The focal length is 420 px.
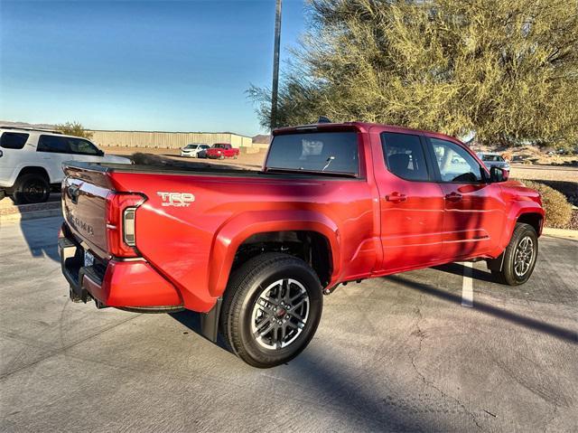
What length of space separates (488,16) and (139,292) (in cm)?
1074

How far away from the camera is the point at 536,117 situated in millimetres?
10531

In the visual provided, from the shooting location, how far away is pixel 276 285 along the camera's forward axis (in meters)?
3.14

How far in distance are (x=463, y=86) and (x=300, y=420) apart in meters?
9.91

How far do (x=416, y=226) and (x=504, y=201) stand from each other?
1.68 metres

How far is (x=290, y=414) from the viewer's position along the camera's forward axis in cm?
261

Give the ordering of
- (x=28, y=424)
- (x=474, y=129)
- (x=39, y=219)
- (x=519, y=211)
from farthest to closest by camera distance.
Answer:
(x=474, y=129), (x=39, y=219), (x=519, y=211), (x=28, y=424)

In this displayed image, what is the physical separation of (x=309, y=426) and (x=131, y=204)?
1681 millimetres

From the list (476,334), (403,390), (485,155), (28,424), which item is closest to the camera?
(28,424)

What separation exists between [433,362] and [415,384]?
15.9 inches

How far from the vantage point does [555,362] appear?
338 cm

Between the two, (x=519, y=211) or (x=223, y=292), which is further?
(x=519, y=211)

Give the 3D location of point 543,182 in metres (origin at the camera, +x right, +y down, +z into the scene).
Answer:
(11.47, -1.55, 18.92)

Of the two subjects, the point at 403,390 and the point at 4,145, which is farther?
the point at 4,145

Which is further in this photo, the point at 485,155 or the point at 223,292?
the point at 485,155

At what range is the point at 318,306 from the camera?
3.38 meters

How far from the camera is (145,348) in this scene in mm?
3402

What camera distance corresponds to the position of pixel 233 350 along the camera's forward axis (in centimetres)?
303

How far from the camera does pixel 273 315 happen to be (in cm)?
314

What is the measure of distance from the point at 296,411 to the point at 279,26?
44.9 ft

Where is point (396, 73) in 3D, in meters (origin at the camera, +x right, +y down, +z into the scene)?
(2.83, -3.74, 10.98)

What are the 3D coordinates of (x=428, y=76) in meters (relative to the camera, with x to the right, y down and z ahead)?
(3.51, -3.52, 10.54)

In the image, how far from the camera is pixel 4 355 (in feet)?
10.6
